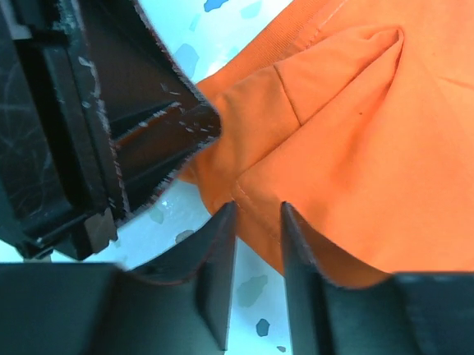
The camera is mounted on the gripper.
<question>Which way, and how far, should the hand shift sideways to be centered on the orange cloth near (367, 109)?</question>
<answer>It's 5.0 centimetres to the right.</answer>
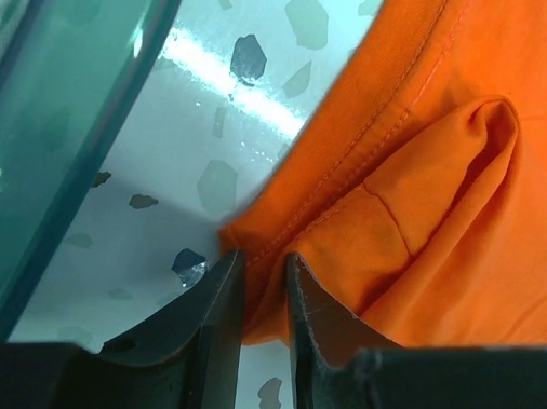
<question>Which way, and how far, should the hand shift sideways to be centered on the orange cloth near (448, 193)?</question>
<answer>It's 6.7 centimetres to the right.</answer>
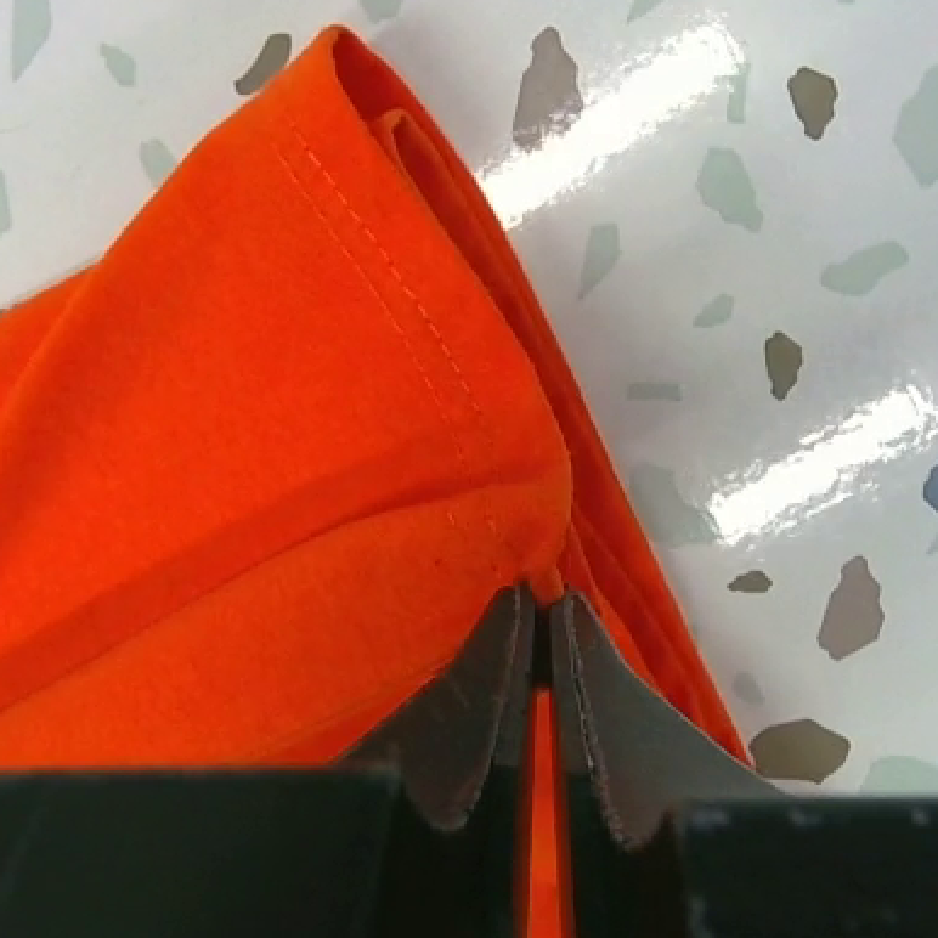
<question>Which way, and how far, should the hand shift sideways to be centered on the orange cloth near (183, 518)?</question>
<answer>It's 6.9 centimetres to the left.</answer>
